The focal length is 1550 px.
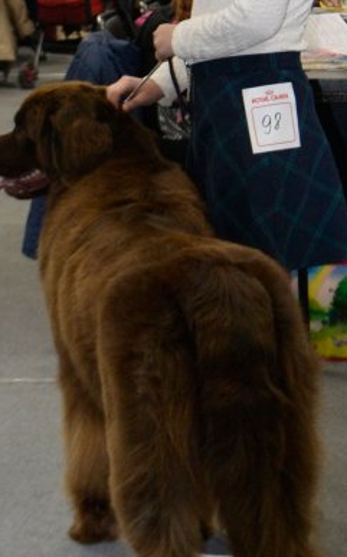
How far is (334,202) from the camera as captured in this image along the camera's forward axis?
280 cm

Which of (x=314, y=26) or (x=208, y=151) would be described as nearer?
(x=208, y=151)

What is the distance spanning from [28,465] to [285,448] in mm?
1205

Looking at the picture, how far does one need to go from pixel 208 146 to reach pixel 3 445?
92cm

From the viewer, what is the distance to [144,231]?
2.31 metres

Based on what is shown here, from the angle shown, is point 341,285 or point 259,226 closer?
point 259,226

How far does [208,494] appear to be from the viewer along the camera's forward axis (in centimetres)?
211

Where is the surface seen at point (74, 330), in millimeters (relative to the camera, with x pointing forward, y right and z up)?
(2341, -149, -78)

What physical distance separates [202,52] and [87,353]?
594 mm

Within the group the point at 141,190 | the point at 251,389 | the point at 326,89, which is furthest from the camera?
the point at 326,89

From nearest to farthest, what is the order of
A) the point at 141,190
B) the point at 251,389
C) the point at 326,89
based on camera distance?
the point at 251,389 → the point at 141,190 → the point at 326,89

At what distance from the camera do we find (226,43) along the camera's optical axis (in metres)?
2.56

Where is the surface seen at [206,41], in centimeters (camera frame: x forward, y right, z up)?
(257, 6, 40)

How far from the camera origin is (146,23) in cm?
401

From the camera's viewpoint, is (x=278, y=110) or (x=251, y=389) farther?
(x=278, y=110)

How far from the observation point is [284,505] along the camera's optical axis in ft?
6.93

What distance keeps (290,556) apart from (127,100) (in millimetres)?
976

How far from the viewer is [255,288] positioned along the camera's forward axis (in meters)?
2.07

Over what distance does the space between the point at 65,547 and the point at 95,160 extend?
73cm

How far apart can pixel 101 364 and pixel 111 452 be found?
0.12m

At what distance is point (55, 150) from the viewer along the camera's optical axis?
2576 mm

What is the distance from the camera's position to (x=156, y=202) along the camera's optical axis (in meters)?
2.43

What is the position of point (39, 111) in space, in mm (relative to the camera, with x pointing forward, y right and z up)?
(2617, -227, 283)
